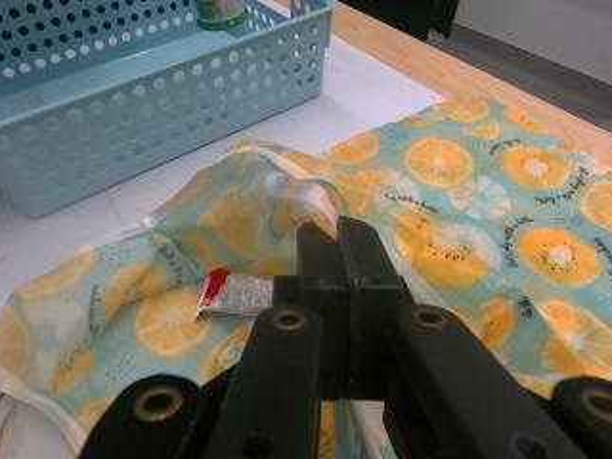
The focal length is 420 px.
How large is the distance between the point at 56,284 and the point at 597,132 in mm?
445

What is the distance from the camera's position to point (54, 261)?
10.83 inches

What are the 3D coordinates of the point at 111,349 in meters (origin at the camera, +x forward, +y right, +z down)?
(0.231, -0.110, 0.067)

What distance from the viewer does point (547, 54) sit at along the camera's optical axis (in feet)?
4.922

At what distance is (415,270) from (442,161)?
158 millimetres

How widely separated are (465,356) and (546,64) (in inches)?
70.40

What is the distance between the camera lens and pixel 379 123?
364 millimetres

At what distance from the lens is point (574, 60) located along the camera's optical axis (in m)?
1.436

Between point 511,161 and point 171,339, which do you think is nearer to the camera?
point 171,339

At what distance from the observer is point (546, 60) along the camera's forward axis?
59.44 inches

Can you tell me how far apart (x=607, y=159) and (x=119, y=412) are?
0.419m

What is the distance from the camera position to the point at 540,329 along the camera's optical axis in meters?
0.191

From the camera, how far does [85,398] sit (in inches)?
8.25

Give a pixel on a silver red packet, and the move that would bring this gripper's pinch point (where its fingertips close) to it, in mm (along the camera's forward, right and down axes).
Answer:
[241, 293], offset (122, -42, 30)

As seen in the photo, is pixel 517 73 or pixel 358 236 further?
pixel 517 73

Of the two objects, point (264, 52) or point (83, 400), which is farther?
point (264, 52)

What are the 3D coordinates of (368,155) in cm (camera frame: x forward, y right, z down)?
(32.5, 4.8, -5.7)

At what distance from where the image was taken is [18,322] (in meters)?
0.205
